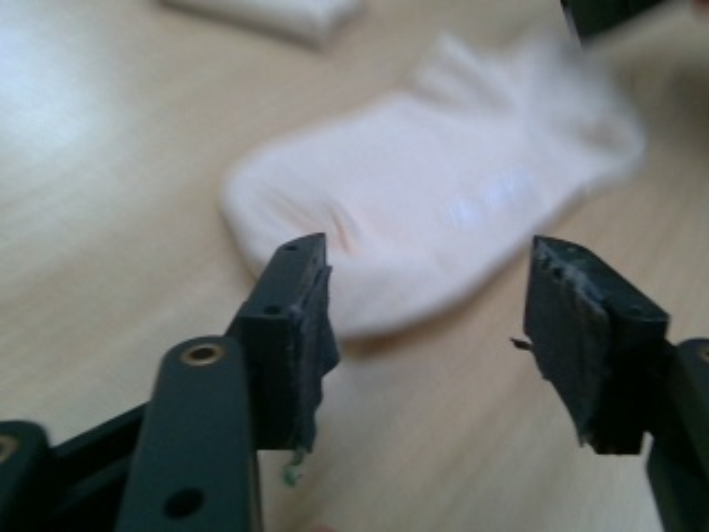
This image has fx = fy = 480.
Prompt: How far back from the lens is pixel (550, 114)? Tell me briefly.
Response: Somewhere near 7.8 in.

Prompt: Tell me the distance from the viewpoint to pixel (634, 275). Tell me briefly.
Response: The camera is 6.3 in from pixel (634, 275).

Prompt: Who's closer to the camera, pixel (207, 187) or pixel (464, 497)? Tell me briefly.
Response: Pretty sure it's pixel (464, 497).

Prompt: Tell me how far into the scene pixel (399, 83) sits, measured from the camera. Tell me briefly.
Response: 8.1 in from the camera.

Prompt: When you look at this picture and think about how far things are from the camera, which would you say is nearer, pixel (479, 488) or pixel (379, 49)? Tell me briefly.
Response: Closer: pixel (479, 488)

